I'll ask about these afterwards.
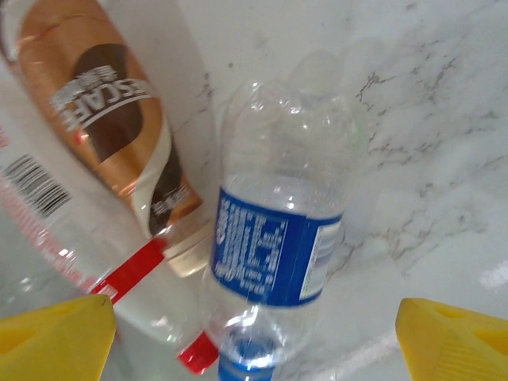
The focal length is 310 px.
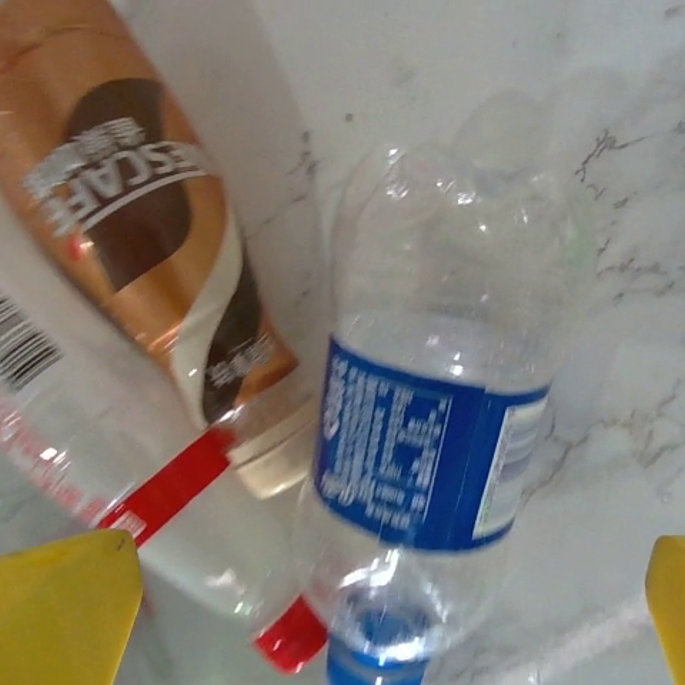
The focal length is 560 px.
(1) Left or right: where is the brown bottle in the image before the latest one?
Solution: left
